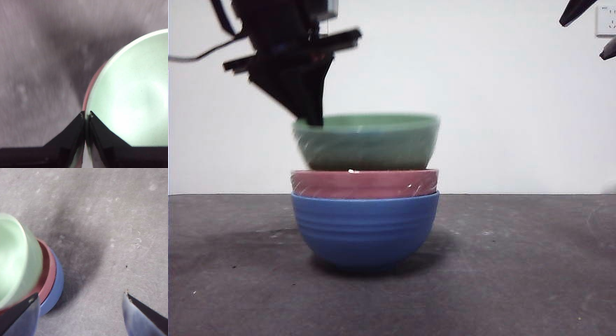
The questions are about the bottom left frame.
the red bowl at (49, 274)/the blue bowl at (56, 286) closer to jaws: red bowl
